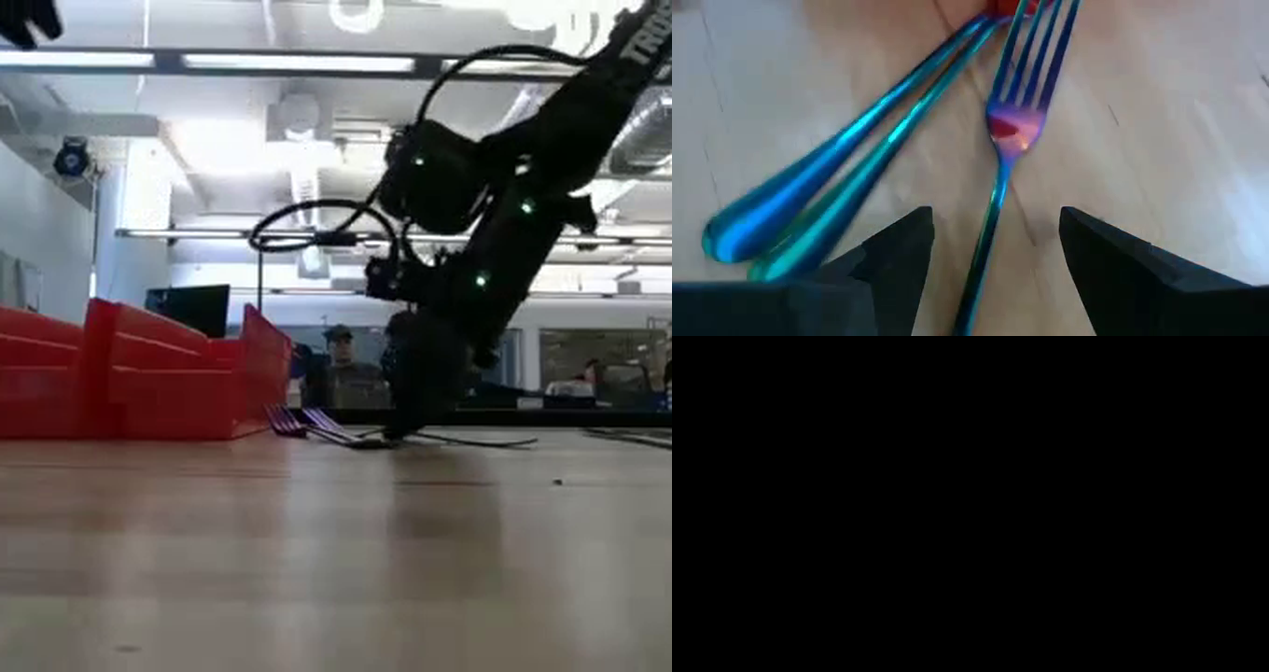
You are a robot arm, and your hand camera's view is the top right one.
Along the gripper's axis, how far is the fork @ x=1000, y=140 ahead of the jaws in centimetres? Round it.
Answer:
1 centimetre
In the wrist cam view, is the fork @ x=1000, y=140 up or down from where the gripper points, and by how much in centimetres? Round it.
Answer:
up: 3 centimetres
